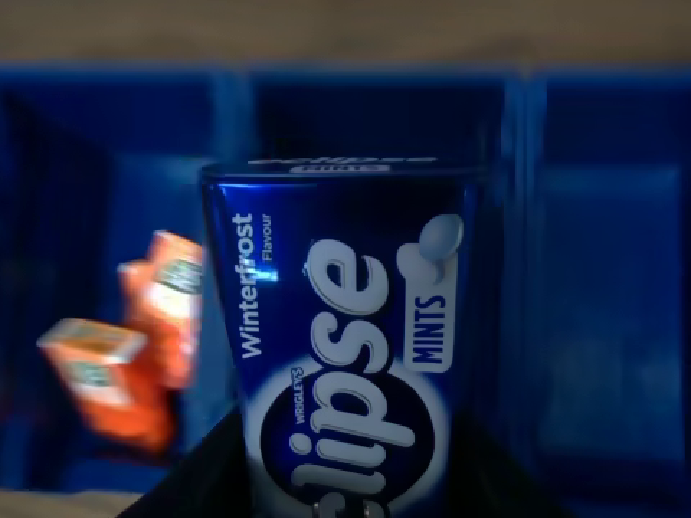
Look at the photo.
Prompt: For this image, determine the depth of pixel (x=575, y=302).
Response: 21.9 centimetres

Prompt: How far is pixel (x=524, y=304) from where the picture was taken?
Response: 15.1 centimetres

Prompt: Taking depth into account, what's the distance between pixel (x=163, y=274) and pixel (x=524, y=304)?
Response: 14.7 centimetres

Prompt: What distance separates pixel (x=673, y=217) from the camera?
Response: 21.9 centimetres

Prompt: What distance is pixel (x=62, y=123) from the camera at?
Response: 19.8 centimetres

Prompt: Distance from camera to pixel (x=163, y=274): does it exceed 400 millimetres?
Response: Nope

